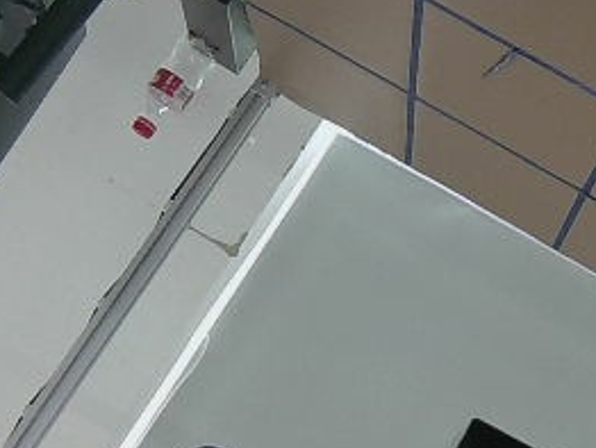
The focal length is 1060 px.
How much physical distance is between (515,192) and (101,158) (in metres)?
1.554

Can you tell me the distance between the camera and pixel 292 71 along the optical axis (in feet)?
4.753

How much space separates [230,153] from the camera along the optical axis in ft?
4.944

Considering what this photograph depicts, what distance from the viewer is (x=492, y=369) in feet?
8.028

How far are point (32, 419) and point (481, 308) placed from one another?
1.335 metres

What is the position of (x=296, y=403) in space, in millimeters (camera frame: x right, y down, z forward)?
(-3, 429, 2529)

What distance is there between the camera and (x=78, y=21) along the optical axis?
1316 mm

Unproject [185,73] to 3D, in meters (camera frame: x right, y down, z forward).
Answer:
(-0.158, -0.214, 1.579)

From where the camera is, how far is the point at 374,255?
2581 mm

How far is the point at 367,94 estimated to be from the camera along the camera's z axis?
136.3 cm

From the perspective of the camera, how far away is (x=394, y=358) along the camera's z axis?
8.222 ft

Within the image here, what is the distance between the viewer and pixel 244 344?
8.506 feet

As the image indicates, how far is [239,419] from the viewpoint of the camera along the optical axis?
2548mm

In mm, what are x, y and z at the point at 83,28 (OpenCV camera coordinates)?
(-261, -240, 1379)
